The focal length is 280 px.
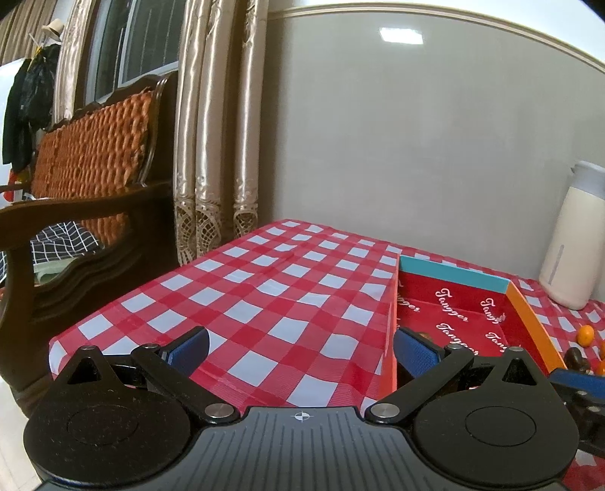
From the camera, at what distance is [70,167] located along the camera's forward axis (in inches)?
33.44

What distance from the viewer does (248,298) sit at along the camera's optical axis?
327 mm

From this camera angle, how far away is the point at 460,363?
0.079m

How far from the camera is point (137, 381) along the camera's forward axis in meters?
0.080

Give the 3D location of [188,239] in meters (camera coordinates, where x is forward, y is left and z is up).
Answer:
(0.642, 0.273, 0.053)

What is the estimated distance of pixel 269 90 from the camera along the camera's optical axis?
1.994 ft

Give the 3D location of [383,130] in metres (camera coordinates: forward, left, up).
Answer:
(0.533, -0.170, 0.276)

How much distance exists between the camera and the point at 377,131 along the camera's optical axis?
540 millimetres

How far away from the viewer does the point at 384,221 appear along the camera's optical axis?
59.8cm

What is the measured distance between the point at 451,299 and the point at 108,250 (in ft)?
2.461

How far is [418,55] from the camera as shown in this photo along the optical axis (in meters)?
0.438

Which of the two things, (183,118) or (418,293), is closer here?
(418,293)

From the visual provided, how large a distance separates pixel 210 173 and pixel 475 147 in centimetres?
56.3

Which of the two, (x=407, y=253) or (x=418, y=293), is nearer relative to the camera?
(x=418, y=293)

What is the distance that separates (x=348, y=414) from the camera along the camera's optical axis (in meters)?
0.060

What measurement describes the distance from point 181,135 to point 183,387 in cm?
63.5

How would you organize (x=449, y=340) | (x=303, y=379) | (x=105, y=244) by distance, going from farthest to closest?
(x=105, y=244) → (x=449, y=340) → (x=303, y=379)

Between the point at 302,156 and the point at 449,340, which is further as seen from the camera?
the point at 302,156

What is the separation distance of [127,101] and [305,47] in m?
0.566

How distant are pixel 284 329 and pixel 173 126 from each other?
64.4 cm

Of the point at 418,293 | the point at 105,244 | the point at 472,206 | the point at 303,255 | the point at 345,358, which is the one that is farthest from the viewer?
the point at 105,244

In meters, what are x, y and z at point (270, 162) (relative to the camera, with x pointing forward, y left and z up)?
(0.675, 0.081, 0.247)

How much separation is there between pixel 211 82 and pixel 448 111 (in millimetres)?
498
